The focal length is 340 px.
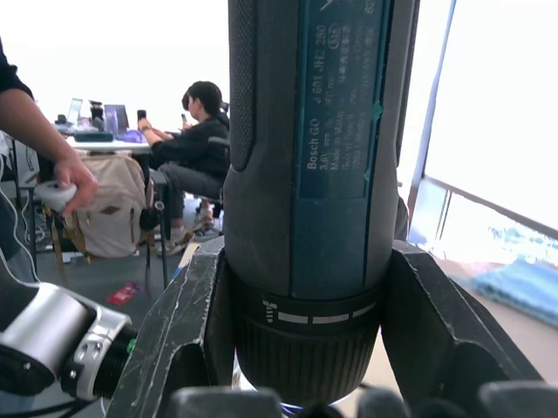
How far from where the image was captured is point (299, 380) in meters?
0.079

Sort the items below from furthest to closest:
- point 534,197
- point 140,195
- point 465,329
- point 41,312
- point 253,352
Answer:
point 140,195, point 534,197, point 41,312, point 253,352, point 465,329

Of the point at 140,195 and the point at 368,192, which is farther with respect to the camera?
the point at 140,195

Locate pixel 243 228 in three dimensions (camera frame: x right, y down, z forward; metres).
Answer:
(-0.007, 0.004, 0.069)

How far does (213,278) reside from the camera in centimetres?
7.0

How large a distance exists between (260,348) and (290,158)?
4.5 cm

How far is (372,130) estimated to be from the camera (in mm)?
61

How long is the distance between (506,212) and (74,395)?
1109 millimetres

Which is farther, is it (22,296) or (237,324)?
(22,296)

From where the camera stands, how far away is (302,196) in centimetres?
6.2

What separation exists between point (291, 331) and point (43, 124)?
73.1 cm

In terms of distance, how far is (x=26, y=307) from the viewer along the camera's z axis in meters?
0.265

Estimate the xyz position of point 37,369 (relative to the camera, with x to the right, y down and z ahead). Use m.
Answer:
(-0.175, 0.118, 0.245)

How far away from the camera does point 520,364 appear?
0.179ft

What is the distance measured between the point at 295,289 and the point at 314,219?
1.5 centimetres

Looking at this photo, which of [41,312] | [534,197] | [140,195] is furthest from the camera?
[140,195]

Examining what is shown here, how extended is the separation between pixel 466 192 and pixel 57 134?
1.238 m

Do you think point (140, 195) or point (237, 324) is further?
point (140, 195)

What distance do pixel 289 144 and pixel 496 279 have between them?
0.682 m

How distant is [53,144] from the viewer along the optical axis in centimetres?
63.1

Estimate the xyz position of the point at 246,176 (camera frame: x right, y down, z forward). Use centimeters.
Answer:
(-0.6, -0.6, 6.6)

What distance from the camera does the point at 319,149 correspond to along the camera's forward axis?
0.197 feet

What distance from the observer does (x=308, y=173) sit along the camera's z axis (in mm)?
61
